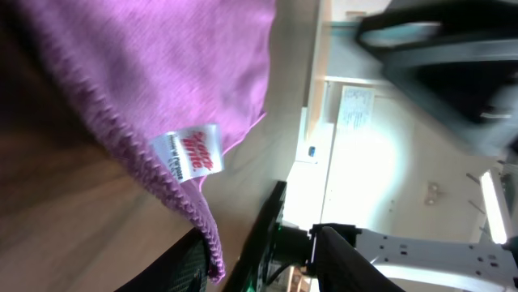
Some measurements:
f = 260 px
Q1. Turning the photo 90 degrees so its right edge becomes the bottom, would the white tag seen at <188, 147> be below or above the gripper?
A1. above

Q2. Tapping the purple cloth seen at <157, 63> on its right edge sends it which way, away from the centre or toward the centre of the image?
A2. away from the centre

